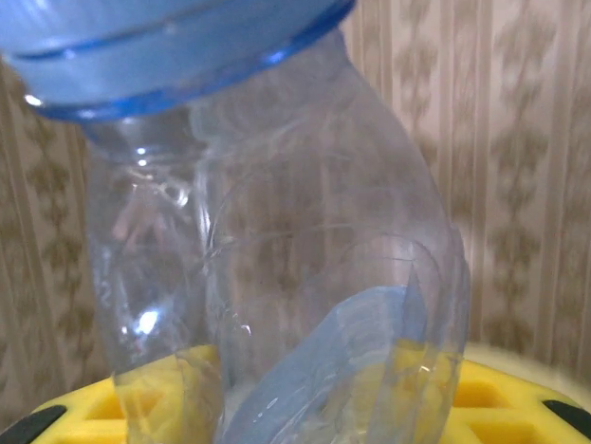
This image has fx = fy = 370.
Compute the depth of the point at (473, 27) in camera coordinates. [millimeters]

498 mm or so.

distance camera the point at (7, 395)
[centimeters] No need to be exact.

Depth: 62 cm.

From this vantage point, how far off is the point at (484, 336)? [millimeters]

It's about 572 mm away.

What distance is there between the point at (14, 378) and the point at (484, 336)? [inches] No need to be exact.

I get 31 in.

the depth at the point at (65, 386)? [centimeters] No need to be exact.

Roughly 69 cm from the viewpoint.

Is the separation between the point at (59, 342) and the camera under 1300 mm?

yes

